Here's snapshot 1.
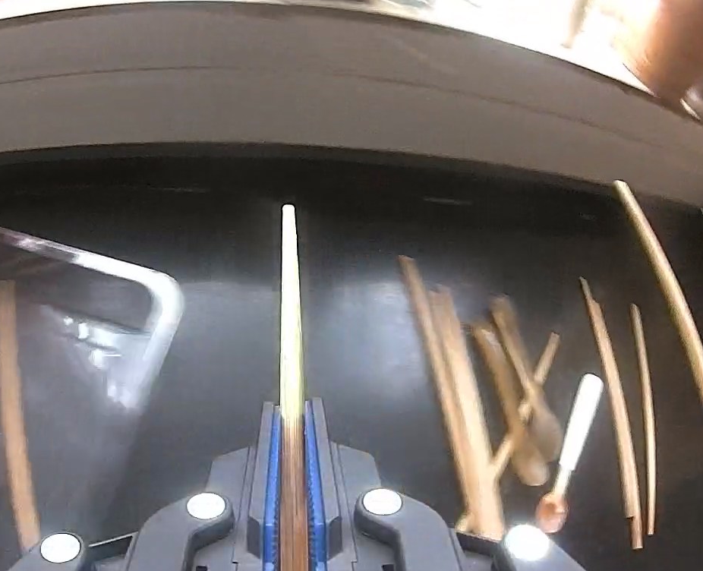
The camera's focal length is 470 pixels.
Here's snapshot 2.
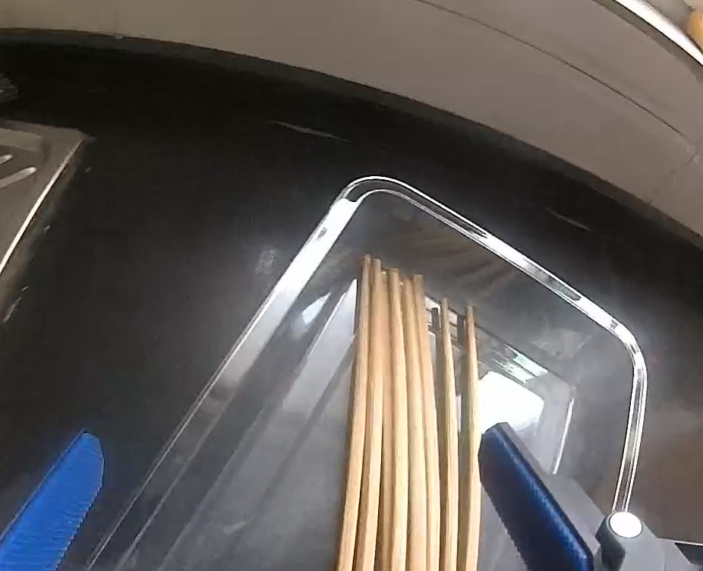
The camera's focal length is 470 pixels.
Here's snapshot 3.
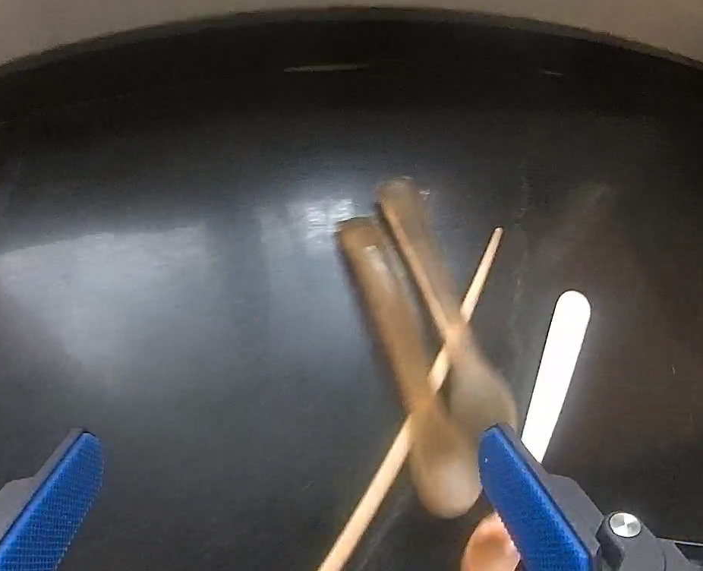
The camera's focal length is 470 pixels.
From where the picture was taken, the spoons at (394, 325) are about 21 centimeters away.
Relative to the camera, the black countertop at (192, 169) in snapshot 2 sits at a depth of 28 centimeters.
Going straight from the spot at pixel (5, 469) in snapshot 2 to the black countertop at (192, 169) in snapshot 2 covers 21 centimeters.
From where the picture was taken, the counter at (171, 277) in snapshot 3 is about 21 centimeters away.
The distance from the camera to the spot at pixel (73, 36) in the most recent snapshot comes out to 24 centimeters.
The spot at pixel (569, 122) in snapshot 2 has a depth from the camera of 30 centimeters.
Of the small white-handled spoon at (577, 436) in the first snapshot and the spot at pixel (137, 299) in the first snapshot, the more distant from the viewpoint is the small white-handled spoon at (577, 436) in the first snapshot.
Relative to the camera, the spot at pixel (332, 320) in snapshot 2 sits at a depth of 25 centimeters.
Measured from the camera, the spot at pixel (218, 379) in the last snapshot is 19 centimeters away.
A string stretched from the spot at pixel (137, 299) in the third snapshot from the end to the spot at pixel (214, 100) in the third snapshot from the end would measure 17 centimeters.
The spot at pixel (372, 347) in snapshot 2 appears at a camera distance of 24 centimeters.
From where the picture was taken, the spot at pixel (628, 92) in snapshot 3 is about 37 centimeters away.
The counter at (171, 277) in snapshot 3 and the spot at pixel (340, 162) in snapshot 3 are 12 centimeters apart.
